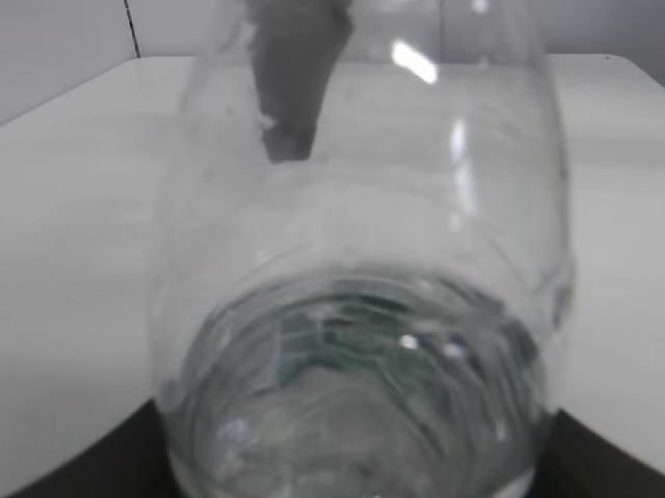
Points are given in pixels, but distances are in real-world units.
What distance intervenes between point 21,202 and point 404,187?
0.23 meters

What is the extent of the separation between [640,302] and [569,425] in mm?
150

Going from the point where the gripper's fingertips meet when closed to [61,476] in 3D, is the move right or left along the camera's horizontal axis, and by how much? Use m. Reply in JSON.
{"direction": "left", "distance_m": 0.040}

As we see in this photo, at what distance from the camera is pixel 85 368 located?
191mm

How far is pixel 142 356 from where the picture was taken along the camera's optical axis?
0.20m

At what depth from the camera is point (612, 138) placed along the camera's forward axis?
350 mm

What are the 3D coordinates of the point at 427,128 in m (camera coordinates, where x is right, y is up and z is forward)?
(0.070, 0.076, 0.375)

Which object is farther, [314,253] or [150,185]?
[150,185]

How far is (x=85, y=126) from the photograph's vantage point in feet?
1.39

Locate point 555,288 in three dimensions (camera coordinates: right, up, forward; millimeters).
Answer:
(99, -25, 229)

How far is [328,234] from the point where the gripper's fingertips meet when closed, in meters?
0.14

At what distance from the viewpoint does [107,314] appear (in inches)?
8.53

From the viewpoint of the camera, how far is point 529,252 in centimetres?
25.4

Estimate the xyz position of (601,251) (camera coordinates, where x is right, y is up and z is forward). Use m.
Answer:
(0.124, -0.009, 0.238)

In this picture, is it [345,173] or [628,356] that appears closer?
[628,356]

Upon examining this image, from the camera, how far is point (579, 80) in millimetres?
466

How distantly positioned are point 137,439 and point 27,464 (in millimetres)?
107

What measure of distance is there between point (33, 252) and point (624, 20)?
0.59 m

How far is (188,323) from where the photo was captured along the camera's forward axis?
20.7 cm

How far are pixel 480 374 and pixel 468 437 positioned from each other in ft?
0.06

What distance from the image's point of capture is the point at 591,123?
37.4 centimetres

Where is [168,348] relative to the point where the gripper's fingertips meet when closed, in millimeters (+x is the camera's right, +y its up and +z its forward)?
(-65, -9, 77)

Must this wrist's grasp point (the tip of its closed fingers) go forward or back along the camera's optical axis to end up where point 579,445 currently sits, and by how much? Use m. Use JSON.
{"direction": "back", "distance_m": 0.043}

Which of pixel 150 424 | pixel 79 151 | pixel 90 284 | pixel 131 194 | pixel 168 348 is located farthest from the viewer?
pixel 79 151

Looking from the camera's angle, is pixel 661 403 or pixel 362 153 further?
pixel 362 153

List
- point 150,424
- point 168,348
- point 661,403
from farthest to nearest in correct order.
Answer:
point 168,348, point 661,403, point 150,424

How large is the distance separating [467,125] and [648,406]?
0.850 ft
